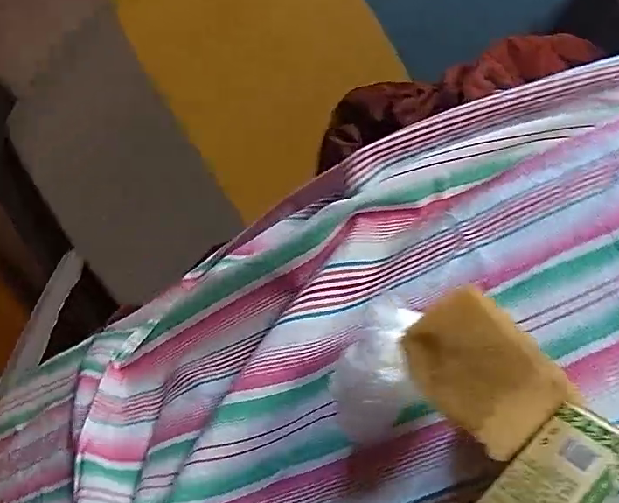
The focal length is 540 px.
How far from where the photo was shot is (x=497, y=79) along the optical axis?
50.9cm

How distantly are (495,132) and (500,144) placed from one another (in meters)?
0.011

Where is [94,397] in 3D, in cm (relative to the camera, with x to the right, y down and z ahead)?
(-18.8, 11.6, 42.4)

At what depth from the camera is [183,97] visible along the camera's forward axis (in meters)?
0.901

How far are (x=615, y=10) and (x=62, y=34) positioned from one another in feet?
3.688

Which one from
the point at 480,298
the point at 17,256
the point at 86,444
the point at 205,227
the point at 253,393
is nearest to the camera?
the point at 480,298

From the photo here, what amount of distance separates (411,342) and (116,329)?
1.420 ft

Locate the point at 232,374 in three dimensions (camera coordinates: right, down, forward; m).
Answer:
(-0.055, 0.084, 0.367)

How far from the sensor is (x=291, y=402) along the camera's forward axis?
0.313 m

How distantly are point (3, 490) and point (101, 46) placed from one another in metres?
0.756

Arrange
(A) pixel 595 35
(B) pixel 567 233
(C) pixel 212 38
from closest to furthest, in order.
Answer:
1. (B) pixel 567 233
2. (A) pixel 595 35
3. (C) pixel 212 38

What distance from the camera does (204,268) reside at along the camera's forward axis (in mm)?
592

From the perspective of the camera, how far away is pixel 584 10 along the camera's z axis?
28.21 inches

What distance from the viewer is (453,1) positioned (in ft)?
2.477

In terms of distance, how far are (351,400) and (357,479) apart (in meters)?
0.041

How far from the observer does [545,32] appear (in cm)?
74.6

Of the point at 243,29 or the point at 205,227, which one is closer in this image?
the point at 243,29

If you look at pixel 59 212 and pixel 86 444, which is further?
pixel 59 212

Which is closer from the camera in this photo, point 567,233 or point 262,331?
point 567,233

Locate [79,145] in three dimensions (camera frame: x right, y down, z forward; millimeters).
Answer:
(-456, -224, 984)

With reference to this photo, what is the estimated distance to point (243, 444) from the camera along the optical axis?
307mm

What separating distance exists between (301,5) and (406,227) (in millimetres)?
582

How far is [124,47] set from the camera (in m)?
0.891
